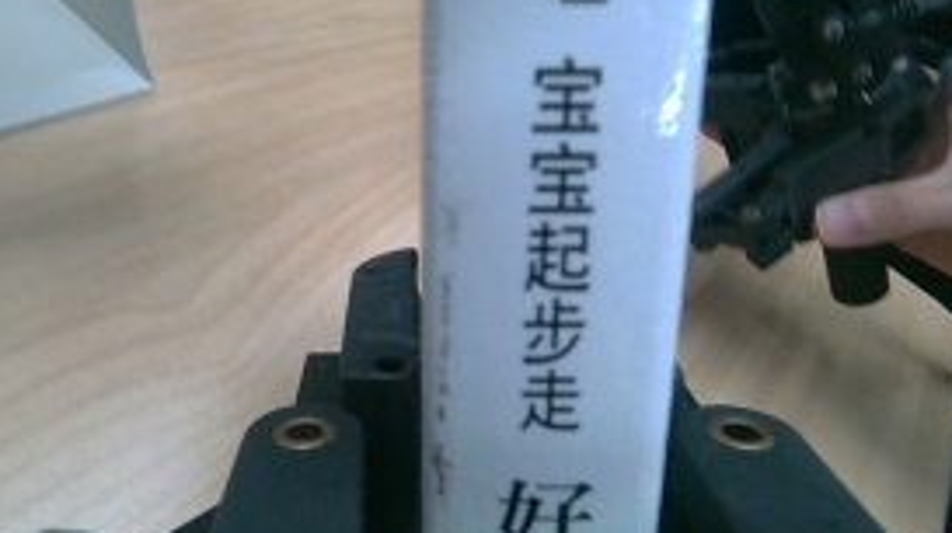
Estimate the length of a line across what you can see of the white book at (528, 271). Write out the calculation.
Physical size ≈ 2.0 cm
Endpoints: (423, 271), (681, 271)
Size in the image = 681 - 423 = 258 px
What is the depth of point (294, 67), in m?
0.355
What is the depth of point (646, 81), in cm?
5.4
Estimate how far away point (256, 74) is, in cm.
34.0
